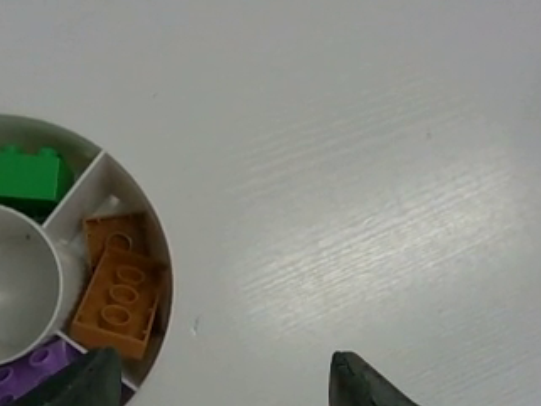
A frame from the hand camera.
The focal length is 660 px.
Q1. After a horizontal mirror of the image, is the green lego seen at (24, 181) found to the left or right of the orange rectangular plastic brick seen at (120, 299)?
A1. right

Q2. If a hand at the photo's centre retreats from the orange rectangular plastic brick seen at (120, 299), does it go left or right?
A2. right

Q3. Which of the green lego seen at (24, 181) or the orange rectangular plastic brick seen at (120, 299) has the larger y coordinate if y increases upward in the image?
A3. the green lego

